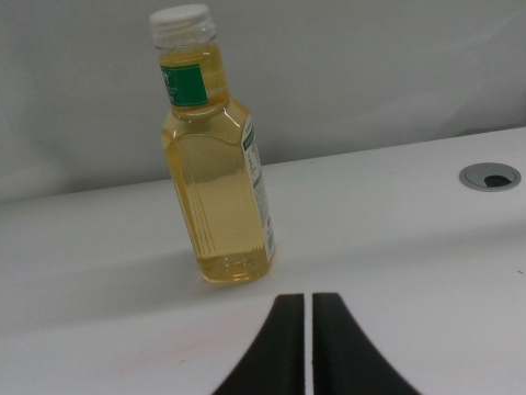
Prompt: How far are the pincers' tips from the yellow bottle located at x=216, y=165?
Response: 0.224 meters.

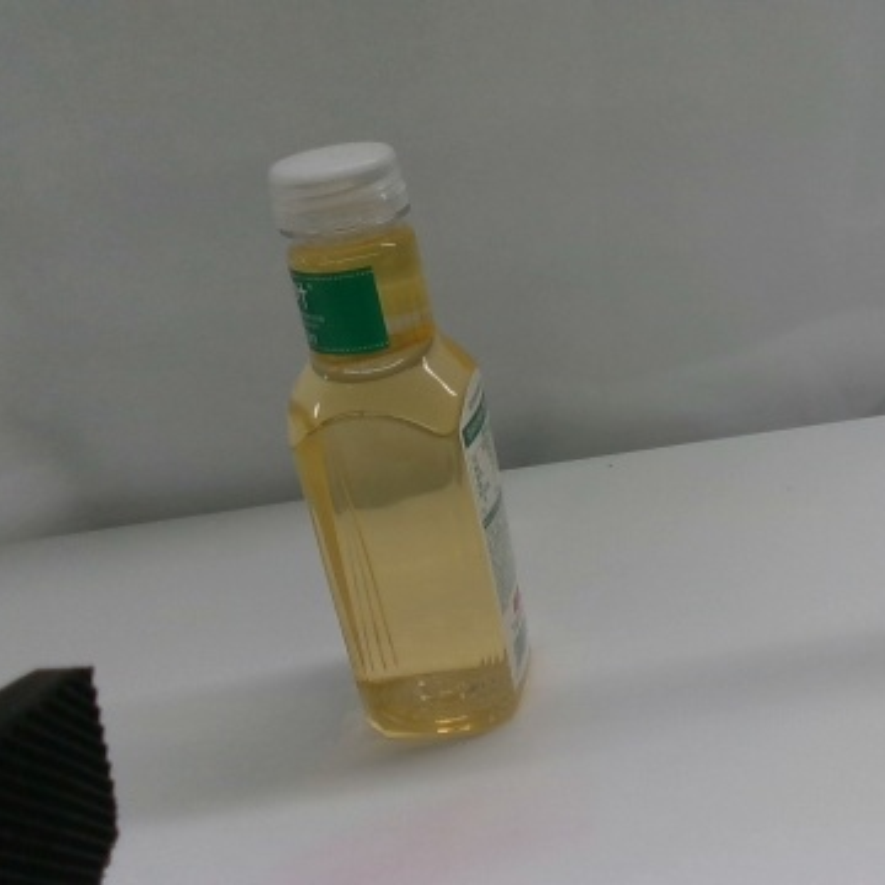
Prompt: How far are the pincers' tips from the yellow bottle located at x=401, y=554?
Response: 0.241 meters.

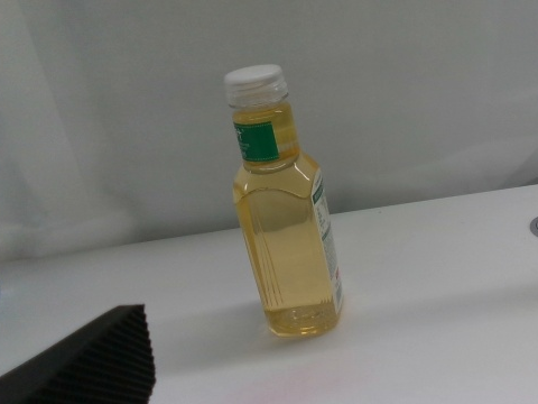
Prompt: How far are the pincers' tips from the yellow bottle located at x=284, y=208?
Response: 0.225 meters.

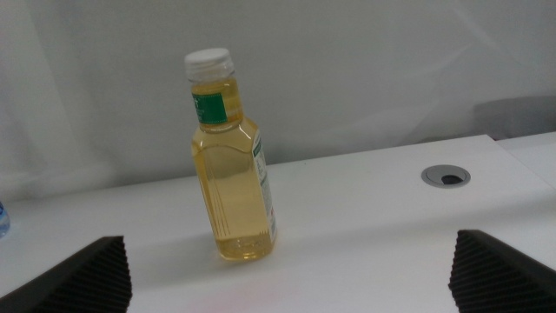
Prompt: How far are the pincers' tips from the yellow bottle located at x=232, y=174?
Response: 0.229 meters.

